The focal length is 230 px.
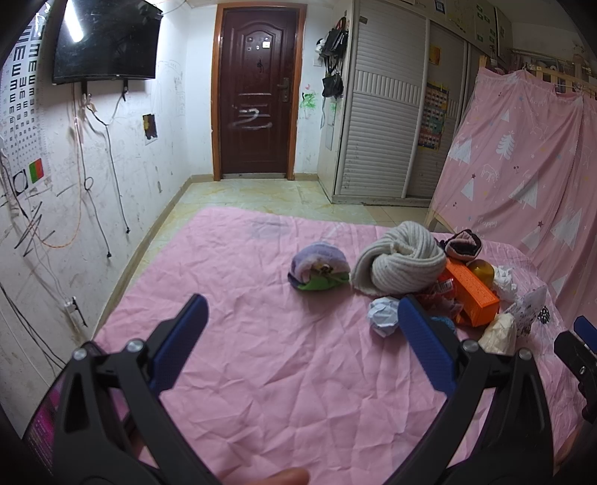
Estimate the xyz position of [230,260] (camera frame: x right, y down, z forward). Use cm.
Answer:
(-7.6, 2.7, 23.5)

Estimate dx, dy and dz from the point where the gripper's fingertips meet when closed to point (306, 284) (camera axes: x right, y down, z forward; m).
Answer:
(0.004, 0.008, 0.071)

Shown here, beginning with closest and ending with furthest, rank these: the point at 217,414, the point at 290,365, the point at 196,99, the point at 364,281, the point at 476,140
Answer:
the point at 217,414, the point at 290,365, the point at 364,281, the point at 476,140, the point at 196,99

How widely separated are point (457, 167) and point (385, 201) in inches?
34.98

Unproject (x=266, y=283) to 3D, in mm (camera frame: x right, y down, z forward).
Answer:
(-34, 46, 213)

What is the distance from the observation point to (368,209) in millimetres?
2085

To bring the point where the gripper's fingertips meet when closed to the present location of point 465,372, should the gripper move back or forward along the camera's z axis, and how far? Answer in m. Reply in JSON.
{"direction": "back", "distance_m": 0.080}

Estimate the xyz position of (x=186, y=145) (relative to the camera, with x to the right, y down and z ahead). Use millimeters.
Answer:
(-1231, -952, 2084)

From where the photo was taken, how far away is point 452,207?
140.7 cm

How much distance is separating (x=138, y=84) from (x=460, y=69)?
2.811 meters

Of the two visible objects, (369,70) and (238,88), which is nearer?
(369,70)

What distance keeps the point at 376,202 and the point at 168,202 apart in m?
1.928

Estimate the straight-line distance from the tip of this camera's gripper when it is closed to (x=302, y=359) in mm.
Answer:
60

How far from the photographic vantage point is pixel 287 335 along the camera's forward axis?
0.169 m

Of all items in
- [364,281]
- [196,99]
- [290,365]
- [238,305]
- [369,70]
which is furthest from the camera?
[196,99]

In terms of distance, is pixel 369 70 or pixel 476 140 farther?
pixel 369 70

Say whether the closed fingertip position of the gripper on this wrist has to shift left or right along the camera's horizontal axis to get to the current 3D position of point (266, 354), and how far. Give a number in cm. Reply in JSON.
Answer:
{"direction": "left", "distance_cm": 2.6}

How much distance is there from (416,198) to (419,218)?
1.058 feet

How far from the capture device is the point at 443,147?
6.395ft

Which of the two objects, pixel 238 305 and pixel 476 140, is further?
pixel 476 140

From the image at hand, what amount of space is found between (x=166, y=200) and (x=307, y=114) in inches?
63.10

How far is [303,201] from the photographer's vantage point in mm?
2115

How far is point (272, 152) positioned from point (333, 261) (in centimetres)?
238.4

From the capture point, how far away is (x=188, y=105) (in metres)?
1.864

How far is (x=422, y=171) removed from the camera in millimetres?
2071

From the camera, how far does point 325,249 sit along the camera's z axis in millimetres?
207

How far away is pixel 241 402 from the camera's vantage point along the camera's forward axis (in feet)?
0.384
